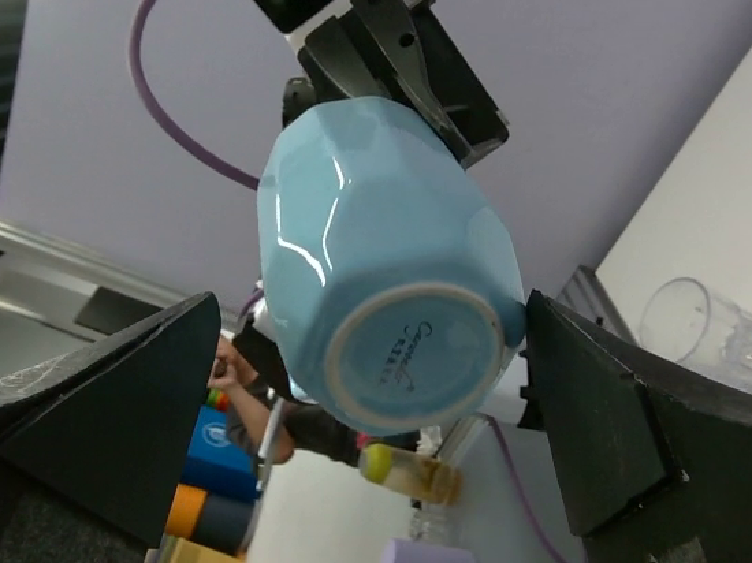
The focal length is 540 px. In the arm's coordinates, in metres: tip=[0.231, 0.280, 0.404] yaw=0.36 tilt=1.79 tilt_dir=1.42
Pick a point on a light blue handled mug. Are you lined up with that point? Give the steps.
Light blue handled mug: at (388, 267)
Where the gripper would land if lowered straight down: (370, 304)
Gap right in the image ≈ 0.020 m
Gap up in the image ≈ -0.021 m, ignoring height (the point only appears above the landing spot because of the viewpoint)
Image right, in the arm's axes = (cos(yaw), sin(yaw)) = (cos(0.36), sin(0.36)) = (0.936, 0.352)
Image up, in the arm's axes = (-sin(yaw), cos(yaw)) = (-0.352, 0.936)
Move = gap right * image right + gap up * image up = 0.020 * (0.936, 0.352) + (-0.021) * (-0.352, 0.936) = (0.026, -0.013) m
Target = tip + move = (0.231, 0.280) + (0.026, -0.013) = (0.257, 0.267) m
Length of the move = sqrt(0.026^2 + (-0.013)^2) = 0.029 m
Lined up (within 0.02 m)? 0.029 >= 0.02, so no
